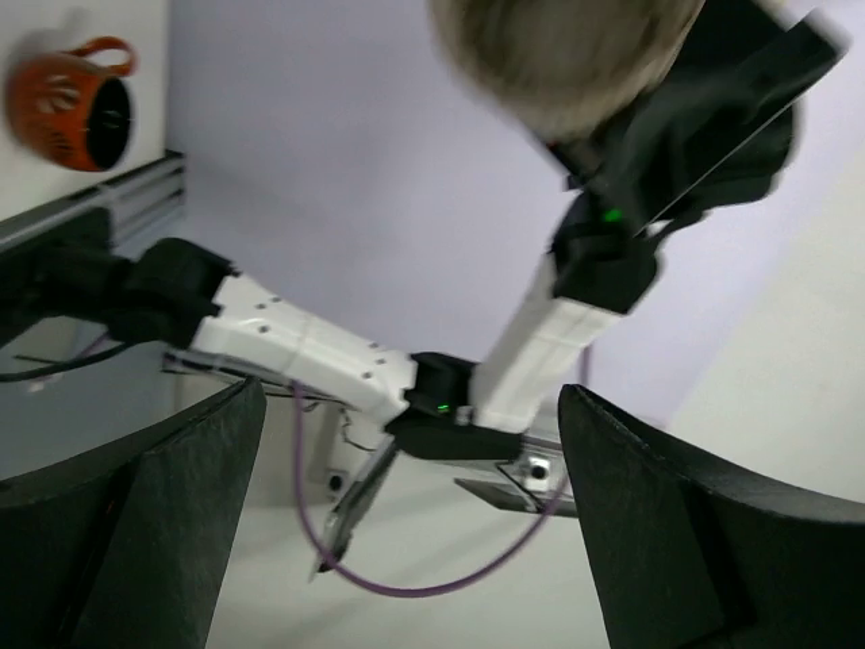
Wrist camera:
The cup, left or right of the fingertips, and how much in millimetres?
46 millimetres to the right

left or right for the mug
left

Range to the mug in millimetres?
365 millimetres

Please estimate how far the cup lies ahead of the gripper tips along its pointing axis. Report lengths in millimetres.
80 millimetres

